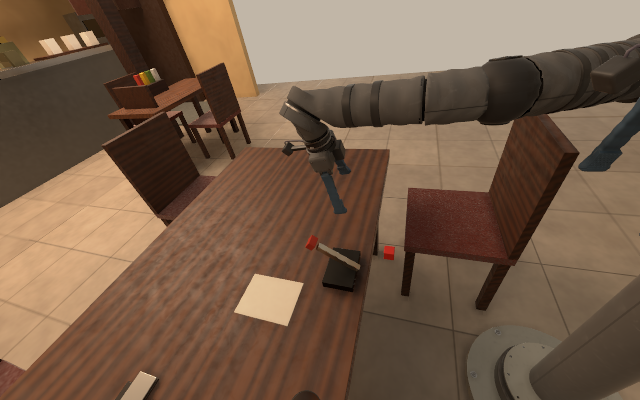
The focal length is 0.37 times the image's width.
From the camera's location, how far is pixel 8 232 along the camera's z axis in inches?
100.51

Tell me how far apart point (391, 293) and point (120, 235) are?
2.334m

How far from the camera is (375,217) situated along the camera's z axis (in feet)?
3.050

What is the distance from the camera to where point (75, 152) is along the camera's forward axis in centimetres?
359.6

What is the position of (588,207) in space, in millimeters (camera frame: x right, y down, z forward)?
(1835, 51, 1731)

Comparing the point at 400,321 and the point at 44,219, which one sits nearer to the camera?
the point at 400,321

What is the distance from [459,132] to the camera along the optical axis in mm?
2737

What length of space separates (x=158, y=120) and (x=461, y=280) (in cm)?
207.7

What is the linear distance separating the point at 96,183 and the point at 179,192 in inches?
85.66

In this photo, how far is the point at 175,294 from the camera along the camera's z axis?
0.803 m

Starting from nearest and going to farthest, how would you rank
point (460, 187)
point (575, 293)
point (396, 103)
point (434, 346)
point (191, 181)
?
point (396, 103) < point (434, 346) < point (575, 293) < point (191, 181) < point (460, 187)

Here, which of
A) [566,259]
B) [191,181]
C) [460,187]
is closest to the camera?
[566,259]

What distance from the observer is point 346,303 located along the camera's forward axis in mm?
697

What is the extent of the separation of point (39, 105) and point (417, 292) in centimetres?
479.5

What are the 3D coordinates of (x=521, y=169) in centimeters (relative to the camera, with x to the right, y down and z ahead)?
(78.4, -11.9, 98.5)

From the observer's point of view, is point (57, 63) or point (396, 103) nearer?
point (396, 103)

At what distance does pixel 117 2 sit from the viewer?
3870 mm

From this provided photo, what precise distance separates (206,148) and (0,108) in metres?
2.325

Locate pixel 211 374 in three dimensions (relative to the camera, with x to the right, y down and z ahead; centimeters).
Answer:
(-26.2, 42.1, 61.2)

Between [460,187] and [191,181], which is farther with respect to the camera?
[460,187]

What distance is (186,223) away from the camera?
1065mm

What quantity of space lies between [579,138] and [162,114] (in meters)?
3.474

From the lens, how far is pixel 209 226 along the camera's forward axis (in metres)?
1.029
